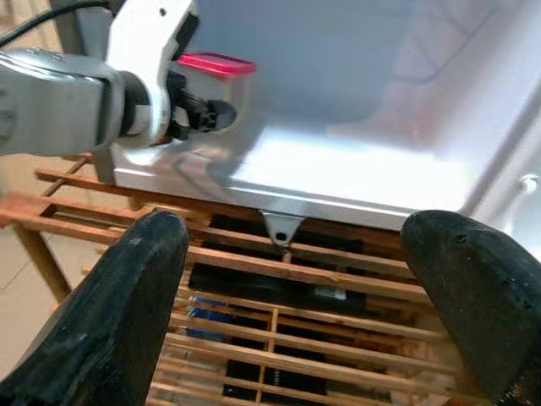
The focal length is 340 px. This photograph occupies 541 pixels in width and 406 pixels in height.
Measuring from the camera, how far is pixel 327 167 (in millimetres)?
369

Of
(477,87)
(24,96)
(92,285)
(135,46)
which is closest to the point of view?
(92,285)

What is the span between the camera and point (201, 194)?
343 mm

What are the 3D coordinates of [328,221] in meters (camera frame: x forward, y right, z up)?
(0.351, 0.059, -0.024)

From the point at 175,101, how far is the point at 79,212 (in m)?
0.16

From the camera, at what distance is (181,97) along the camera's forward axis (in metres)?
0.29

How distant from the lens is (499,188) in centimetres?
27.8

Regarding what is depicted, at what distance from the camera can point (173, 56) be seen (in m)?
0.25

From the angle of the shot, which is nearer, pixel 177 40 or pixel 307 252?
pixel 177 40

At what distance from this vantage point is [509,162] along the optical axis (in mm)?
267

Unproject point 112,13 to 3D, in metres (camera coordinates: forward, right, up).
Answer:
(0.254, -0.118, 0.137)

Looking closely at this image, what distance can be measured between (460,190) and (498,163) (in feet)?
0.15

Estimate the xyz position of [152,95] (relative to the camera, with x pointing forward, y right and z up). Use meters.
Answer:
(0.243, -0.084, 0.073)

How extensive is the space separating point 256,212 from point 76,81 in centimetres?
20.8

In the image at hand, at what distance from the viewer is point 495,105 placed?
29.0 cm

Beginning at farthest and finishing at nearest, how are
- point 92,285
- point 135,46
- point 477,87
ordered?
point 477,87, point 135,46, point 92,285

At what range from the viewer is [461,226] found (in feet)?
0.26

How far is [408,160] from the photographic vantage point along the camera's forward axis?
39.2 centimetres

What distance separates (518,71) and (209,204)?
0.960ft

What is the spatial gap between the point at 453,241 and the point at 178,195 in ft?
0.99

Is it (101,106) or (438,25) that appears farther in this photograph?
(438,25)

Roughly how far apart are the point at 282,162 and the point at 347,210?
8.7 centimetres

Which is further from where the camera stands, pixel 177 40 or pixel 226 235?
pixel 226 235
